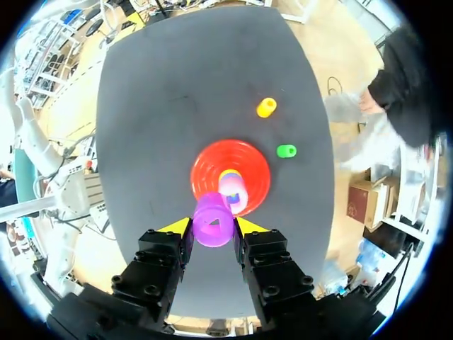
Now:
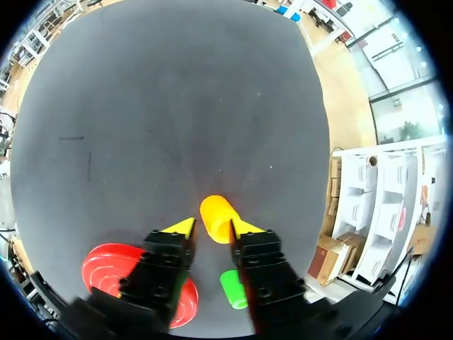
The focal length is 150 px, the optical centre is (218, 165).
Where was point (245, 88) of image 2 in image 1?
[262, 59]
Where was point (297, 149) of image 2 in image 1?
[294, 79]
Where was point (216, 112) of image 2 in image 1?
[253, 71]
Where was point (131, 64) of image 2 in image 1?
[203, 59]
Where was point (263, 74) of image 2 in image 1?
[267, 51]
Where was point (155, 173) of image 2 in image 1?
[235, 98]
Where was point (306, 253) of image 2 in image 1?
[324, 136]
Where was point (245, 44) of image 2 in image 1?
[254, 38]
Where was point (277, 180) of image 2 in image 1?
[289, 94]
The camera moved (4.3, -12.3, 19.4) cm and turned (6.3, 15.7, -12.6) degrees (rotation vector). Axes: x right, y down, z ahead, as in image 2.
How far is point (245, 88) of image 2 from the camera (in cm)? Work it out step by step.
Same point in image 1: (262, 59)
Lens distortion: too large to triangulate
Depth ≈ 16.0 cm
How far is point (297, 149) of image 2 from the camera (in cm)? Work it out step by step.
Same point in image 1: (294, 79)
Lens distortion: too large to triangulate
Depth ≈ 16.9 cm
